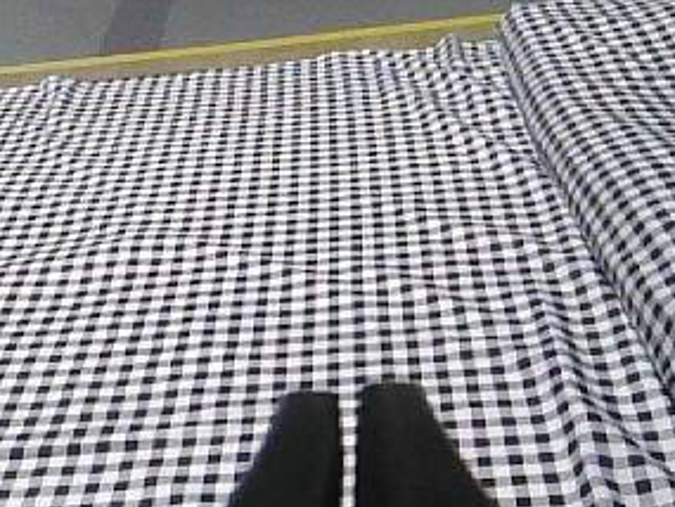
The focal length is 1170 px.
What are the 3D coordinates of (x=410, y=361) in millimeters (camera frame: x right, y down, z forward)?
(56, 82, 903)

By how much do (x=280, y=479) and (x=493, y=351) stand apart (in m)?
0.810

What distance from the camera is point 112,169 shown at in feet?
4.152

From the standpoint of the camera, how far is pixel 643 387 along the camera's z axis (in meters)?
0.834

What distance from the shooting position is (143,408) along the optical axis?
0.888 metres

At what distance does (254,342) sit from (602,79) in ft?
1.587

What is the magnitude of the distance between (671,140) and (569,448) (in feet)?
1.191

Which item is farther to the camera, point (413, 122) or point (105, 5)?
point (105, 5)

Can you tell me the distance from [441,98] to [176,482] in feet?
2.166

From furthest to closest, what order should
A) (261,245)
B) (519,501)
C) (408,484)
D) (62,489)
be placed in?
(261,245) → (62,489) → (519,501) → (408,484)

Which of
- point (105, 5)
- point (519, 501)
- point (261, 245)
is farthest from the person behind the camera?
point (105, 5)

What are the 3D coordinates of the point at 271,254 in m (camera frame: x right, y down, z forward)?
(-0.060, 0.001, 1.066)

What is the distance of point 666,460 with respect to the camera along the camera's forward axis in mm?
774

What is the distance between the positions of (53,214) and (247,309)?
0.301 metres

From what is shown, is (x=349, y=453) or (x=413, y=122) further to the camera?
(x=413, y=122)

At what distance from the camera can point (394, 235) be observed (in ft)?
3.502

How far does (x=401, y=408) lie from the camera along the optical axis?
12.7 cm

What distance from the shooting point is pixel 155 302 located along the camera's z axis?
3.337 ft

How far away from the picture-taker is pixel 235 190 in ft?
3.899

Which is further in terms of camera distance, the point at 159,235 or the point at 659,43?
the point at 659,43

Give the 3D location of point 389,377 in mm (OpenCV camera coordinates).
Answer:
(39, 93, 887)

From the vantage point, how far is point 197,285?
3.390 ft

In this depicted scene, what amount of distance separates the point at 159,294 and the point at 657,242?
0.419 meters
